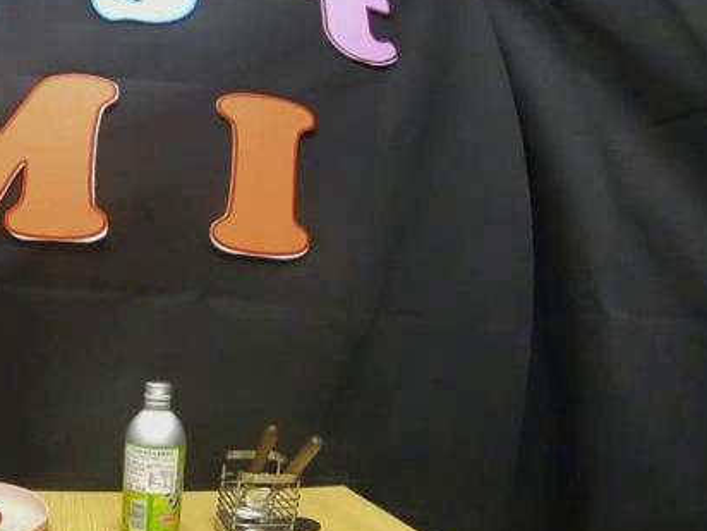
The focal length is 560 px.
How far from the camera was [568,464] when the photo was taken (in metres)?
0.859

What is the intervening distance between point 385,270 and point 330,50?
1.489 feet

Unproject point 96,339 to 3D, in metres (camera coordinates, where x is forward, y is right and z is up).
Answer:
(0.753, -0.372, -0.117)

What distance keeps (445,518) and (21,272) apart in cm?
85.5

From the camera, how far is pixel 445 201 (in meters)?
0.978

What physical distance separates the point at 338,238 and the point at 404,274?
0.127 meters

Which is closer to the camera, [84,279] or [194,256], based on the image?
[84,279]

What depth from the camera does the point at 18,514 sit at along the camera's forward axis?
486mm

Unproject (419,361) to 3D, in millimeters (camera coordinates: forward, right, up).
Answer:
(924, 113, -174)

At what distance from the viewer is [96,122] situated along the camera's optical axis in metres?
0.780

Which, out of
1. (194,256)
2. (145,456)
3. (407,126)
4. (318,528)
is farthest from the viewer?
(407,126)

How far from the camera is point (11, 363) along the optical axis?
69.7 cm

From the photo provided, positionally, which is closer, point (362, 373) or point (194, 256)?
point (194, 256)

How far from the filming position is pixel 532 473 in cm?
92.1

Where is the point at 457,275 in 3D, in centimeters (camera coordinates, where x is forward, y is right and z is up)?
(96.8, 18.0, -1.2)

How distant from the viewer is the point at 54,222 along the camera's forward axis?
2.434 feet

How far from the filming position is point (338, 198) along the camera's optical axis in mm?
917

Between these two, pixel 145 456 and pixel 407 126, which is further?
pixel 407 126

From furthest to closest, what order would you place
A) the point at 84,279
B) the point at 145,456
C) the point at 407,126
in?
1. the point at 407,126
2. the point at 84,279
3. the point at 145,456

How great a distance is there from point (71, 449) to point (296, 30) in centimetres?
89.7

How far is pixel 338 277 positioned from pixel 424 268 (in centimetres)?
15.2

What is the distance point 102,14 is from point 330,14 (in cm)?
39.9

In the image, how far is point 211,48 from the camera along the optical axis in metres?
0.871
